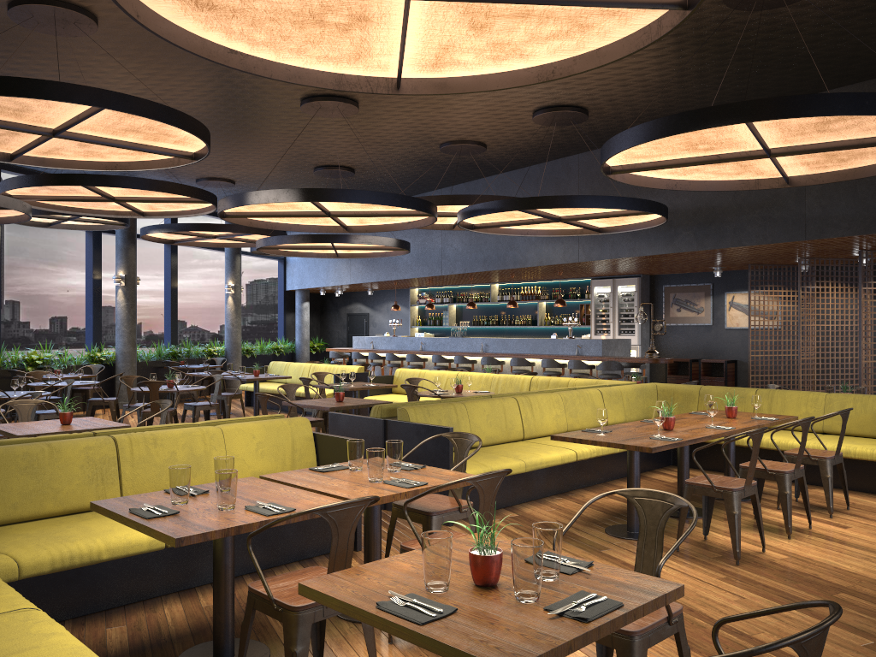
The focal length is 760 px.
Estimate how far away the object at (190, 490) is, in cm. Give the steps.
Edge pixels: (164, 491), (208, 491)
Actual size ≈ 22.5 cm
Apparent size = 208 - 164 = 44 px
Depth = focal length × actual size / apparent size = 760 × 22.5 / 44 = 388.6 cm
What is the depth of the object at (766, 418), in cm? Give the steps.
Edge pixels: (751, 417), (778, 419)
Actual size ≈ 25.1 cm
Apparent size = √((778 - 751)² + (419 - 417)²) = 27 px
Depth = focal length × actual size / apparent size = 760 × 25.1 / 27 = 706.5 cm
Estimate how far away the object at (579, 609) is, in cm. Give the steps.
Edge pixels: (543, 609), (623, 604)
Actual size ≈ 23.7 cm
Apparent size = √((623 - 543)² + (609 - 604)²) = 80 px
Depth = focal length × actual size / apparent size = 760 × 23.7 / 80 = 225.2 cm
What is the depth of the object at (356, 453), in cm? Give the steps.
Edge pixels: (355, 438), (355, 471)
Actual size ≈ 19.1 cm
Apparent size = 471 - 438 = 33 px
Depth = focal length × actual size / apparent size = 760 × 19.1 / 33 = 439.9 cm
